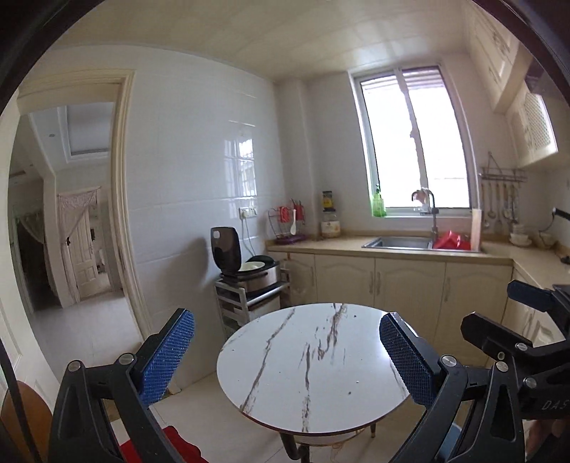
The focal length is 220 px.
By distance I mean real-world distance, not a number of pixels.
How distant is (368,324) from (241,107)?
1.785 m

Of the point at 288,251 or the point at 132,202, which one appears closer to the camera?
the point at 132,202

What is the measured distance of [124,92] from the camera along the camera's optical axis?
0.841m

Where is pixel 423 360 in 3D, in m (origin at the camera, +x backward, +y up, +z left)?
(-0.070, -0.046, -0.057)

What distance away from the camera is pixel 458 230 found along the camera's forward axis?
1222 millimetres

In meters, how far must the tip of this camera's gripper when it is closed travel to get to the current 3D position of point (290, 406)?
0.300

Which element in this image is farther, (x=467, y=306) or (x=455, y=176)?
(x=455, y=176)

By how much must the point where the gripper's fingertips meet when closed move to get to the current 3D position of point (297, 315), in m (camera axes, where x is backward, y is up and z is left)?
(-0.537, -0.170, -0.037)

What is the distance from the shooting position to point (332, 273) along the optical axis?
1367 millimetres

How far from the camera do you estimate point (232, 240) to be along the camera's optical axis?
1.151 m

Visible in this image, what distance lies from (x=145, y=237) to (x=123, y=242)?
0.138 m

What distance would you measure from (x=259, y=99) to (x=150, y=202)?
4.435 feet

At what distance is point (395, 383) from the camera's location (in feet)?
1.070

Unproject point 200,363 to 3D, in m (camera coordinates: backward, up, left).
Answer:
(-1.305, -0.783, 0.582)

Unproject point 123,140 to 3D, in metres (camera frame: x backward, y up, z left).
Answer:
(-0.904, 0.613, 0.911)

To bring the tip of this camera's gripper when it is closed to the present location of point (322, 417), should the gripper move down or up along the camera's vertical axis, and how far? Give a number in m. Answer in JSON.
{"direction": "down", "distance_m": 0.237}

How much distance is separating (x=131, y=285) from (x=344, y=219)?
5.399ft

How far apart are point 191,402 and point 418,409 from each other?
4.306 feet

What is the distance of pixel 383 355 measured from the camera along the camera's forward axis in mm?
416

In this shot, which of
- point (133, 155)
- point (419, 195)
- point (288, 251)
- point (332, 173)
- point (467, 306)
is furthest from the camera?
point (332, 173)

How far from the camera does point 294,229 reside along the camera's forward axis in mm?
1726

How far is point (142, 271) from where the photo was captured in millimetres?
1060

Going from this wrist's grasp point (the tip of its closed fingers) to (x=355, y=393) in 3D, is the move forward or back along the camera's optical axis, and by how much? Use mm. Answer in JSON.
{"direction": "forward", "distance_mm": 194}

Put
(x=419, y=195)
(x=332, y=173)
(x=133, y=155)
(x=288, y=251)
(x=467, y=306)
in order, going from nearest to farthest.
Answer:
1. (x=467, y=306)
2. (x=133, y=155)
3. (x=419, y=195)
4. (x=288, y=251)
5. (x=332, y=173)

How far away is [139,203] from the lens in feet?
3.403

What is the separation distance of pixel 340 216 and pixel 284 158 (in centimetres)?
72.4
